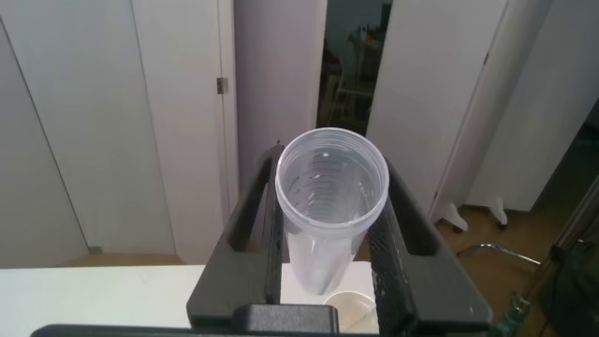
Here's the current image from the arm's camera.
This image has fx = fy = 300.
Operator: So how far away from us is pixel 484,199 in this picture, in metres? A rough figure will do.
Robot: about 1.79 m
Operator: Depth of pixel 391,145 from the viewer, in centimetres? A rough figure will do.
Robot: about 140 cm
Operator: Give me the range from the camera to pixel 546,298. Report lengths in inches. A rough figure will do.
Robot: about 47 in
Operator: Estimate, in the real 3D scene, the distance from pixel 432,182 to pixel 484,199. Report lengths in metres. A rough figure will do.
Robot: about 0.58 m
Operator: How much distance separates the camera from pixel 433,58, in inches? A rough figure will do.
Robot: about 46 in
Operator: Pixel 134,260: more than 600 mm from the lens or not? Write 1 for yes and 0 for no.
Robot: 1
